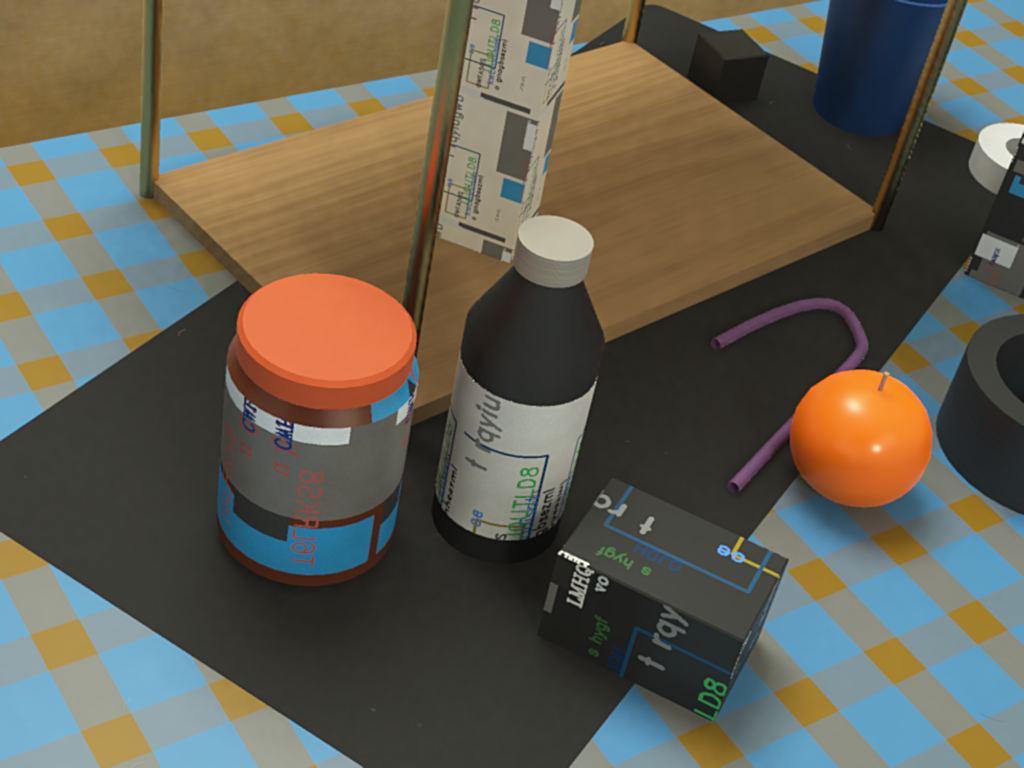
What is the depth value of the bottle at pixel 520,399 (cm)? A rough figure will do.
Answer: ~66 cm
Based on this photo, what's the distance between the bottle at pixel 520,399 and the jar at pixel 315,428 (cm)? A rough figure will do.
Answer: ~9 cm
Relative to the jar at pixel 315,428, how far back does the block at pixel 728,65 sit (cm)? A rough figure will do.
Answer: ~41 cm
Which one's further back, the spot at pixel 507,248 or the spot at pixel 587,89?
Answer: the spot at pixel 587,89
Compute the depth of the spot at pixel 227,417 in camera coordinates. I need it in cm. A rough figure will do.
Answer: ~66 cm
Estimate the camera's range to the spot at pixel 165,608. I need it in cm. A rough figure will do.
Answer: ~67 cm
